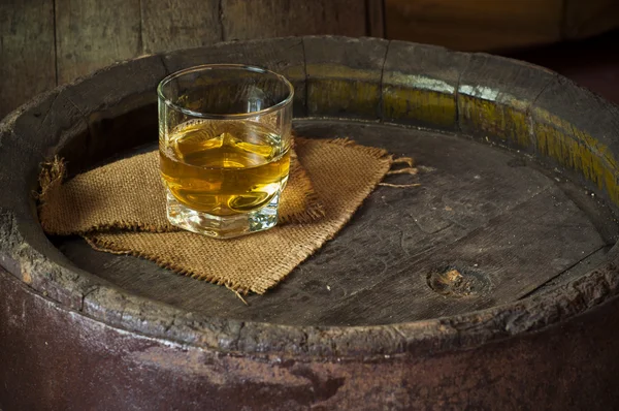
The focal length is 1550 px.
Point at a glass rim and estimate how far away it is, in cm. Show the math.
Position in the image: (224, 115)
Opposite edges: (157, 90), (293, 92)
Size in the image = sqrt((293 - 157)^2 + (92 - 90)^2) = 136 px
True size ≈ 8.5 cm
Depth = focal length * true size / size in the image = 1550 * 8.5 / 136 = 96.9 cm
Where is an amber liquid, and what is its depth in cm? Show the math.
Position in the image: (224, 165)
Opposite edges: (161, 164), (289, 167)
Size in the image = sqrt((289 - 161)^2 + (167 - 164)^2) = 128 px
True size ≈ 7.6 cm
Depth = focal length * true size / size in the image = 1550 * 7.6 / 128 = 92.0 cm
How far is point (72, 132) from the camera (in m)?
0.998
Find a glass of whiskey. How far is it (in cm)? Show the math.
Position in the image: (225, 147)
Opposite edges: (221, 238), (227, 64)
Size in the image = sqrt((227 - 221)^2 + (238 - 64)^2) = 174 px
True size ≈ 10.4 cm
Depth = focal length * true size / size in the image = 1550 * 10.4 / 174 = 92.6 cm
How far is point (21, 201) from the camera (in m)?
0.904
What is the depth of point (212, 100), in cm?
97.8
